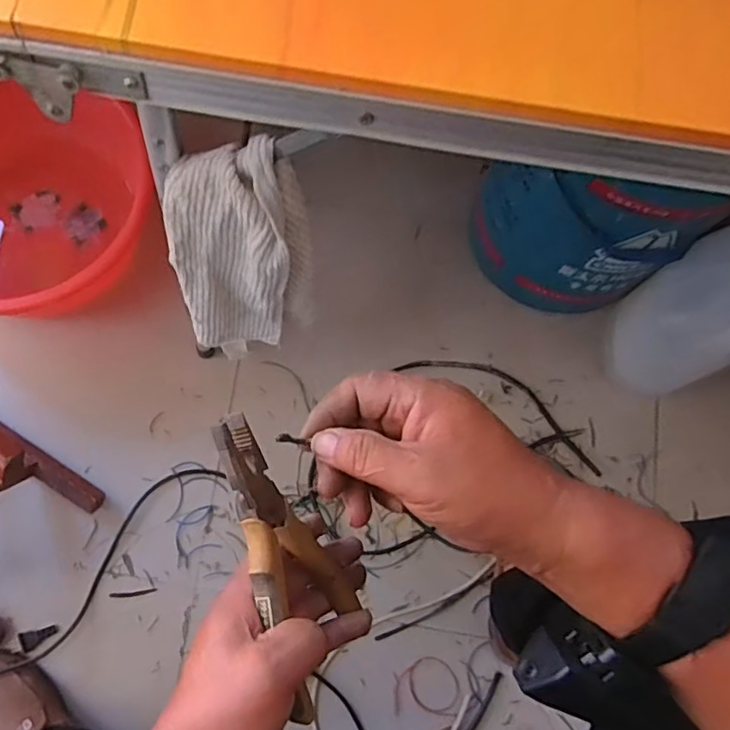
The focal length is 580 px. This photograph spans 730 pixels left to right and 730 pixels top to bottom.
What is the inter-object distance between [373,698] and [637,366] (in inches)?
21.30

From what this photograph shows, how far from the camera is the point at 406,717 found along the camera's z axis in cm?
69.8

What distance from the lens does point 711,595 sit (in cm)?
26.7

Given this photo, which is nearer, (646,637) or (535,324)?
(646,637)

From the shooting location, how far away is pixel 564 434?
0.865 meters

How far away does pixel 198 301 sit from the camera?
55.8 cm

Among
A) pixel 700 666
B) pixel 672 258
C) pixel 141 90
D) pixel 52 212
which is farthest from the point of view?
pixel 52 212

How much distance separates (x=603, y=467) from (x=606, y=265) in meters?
0.264

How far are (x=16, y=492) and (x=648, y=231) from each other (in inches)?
32.46

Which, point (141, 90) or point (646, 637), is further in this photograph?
point (141, 90)

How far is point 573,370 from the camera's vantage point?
89.2 cm

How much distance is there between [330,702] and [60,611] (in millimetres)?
377

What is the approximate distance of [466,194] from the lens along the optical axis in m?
0.873

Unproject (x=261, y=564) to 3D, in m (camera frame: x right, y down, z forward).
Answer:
(-0.057, 0.108, 0.295)

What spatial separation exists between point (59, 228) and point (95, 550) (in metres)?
0.489

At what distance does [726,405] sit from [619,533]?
71.6 cm

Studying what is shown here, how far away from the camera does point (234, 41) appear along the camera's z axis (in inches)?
13.54

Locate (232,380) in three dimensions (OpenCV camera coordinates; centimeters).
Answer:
(-19.6, 2.7, 82.7)

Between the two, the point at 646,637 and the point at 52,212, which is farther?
the point at 52,212

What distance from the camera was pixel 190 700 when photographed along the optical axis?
25.6 cm

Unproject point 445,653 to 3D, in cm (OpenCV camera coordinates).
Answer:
(10.1, 37.9, 73.7)

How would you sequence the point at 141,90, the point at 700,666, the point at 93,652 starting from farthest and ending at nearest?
the point at 93,652
the point at 141,90
the point at 700,666

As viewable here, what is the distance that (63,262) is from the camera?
2.750 feet
